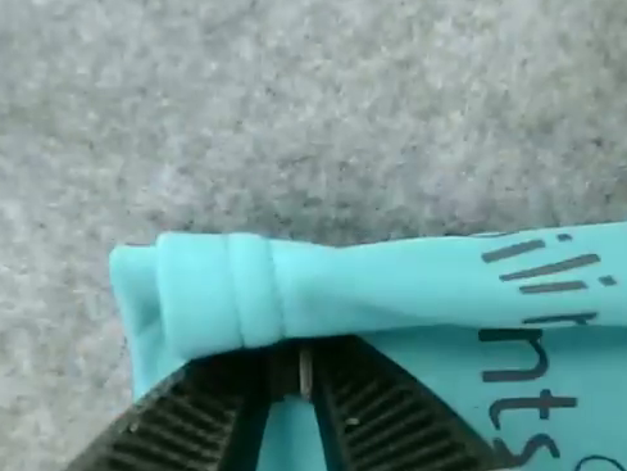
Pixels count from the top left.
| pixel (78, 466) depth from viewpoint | 8.3 cm. |
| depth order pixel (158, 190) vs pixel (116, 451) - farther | Pixel (158, 190). |
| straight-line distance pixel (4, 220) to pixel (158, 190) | 3.2 cm. |
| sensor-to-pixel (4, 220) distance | 12.1 cm. |
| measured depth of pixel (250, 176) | 12.0 cm. |
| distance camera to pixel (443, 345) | 12.0 cm. |
